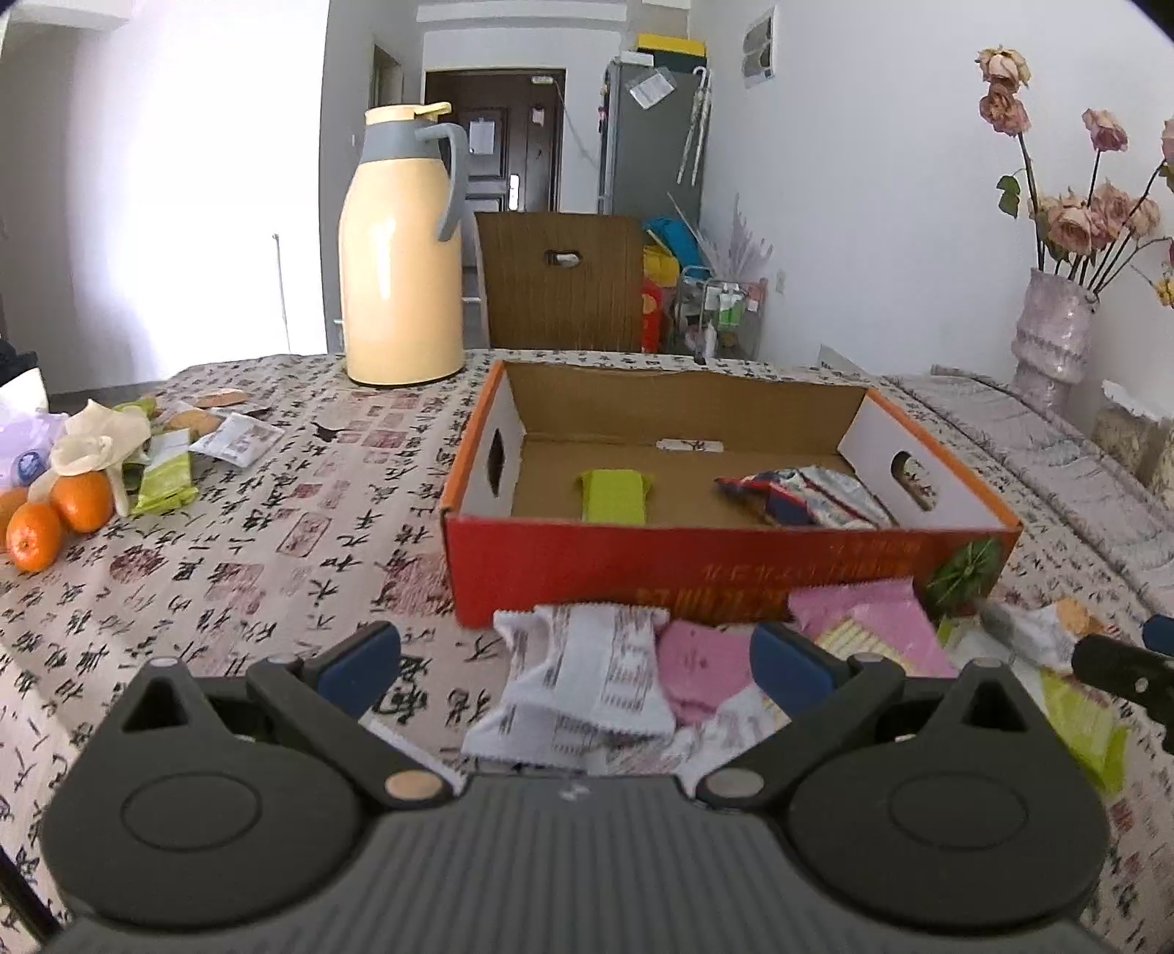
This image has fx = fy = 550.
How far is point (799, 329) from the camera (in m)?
1.715
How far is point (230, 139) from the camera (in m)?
1.937
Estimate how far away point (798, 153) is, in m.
1.573
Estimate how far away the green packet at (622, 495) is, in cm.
35.8
